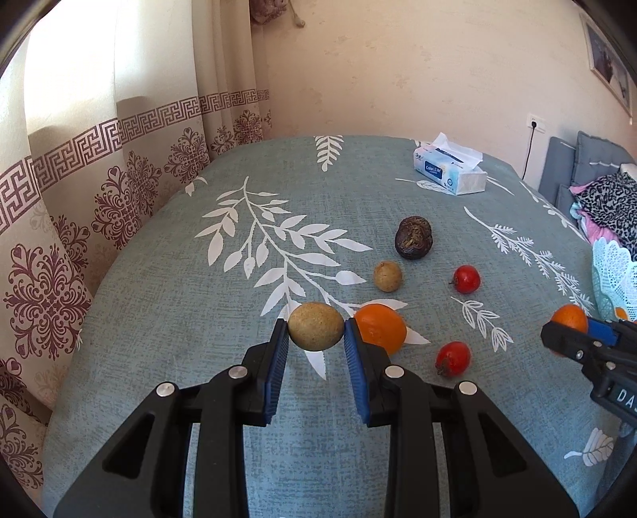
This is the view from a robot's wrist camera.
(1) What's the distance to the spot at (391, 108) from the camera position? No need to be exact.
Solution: Somewhere near 0.96 metres.
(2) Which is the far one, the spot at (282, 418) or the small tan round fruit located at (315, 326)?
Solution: It would be the spot at (282, 418).
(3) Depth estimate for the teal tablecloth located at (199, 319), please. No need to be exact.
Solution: That's 0.20 metres.
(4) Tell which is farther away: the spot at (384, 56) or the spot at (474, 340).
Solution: The spot at (384, 56), by depth.
